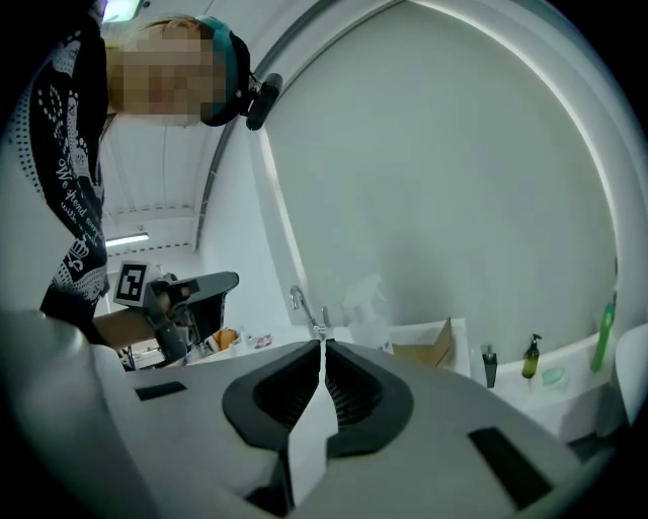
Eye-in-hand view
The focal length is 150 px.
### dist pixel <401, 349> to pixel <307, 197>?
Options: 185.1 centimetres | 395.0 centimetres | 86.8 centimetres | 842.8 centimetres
86.8 centimetres

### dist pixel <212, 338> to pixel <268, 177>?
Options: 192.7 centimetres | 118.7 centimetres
192.7 centimetres

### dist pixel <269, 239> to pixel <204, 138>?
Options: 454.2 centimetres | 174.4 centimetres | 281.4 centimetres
174.4 centimetres

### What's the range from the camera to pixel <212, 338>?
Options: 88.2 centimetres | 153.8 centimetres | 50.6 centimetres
153.8 centimetres

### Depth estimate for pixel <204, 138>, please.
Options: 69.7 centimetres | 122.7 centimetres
122.7 centimetres

